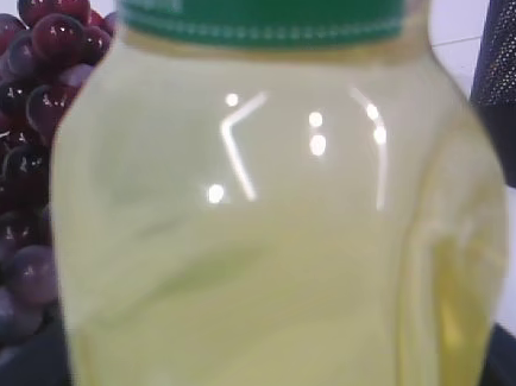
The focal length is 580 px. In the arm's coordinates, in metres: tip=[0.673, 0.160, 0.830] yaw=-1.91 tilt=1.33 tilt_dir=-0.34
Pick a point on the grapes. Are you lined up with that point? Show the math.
Grapes: at (11, 171)
Spot straight below the gripper: below the image
Gap right in the image ≈ -0.089 m
Gap up in the image ≈ 0.084 m
Image right, in the arm's axes = (cos(yaw), sin(yaw)) = (cos(-1.91), sin(-1.91)) = (-0.333, -0.943)
Image up, in the arm's axes = (-sin(yaw), cos(yaw)) = (0.943, -0.333)
Move = gap right · image right + gap up · image up = -0.089 · (-0.333, -0.943) + 0.084 · (0.943, -0.333) = (0.109, 0.056) m
Goal = tip + move = (0.673, 0.160) + (0.109, 0.056) = (0.782, 0.216) m
Length of the move = √(0.109² + 0.056²) = 0.123 m
Lined up (within 0.02 m)? 0.123 ≥ 0.02, so no
